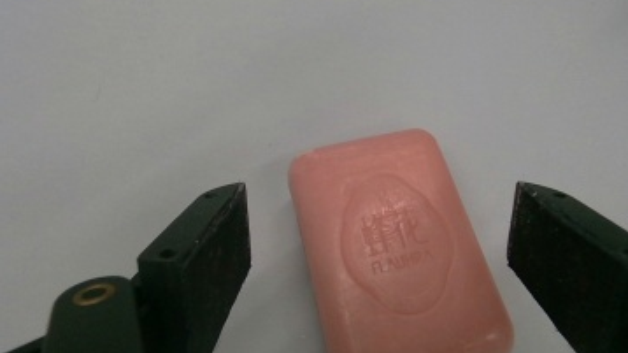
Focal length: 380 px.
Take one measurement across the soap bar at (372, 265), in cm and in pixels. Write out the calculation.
True span ≈ 5.2 cm
Edge pixels: (313, 282), (475, 236)
Apparent span = √((475 − 313)² + (282 − 236)²) = 168 px
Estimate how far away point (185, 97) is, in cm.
16.9
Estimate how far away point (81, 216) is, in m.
0.145
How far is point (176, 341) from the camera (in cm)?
6.7
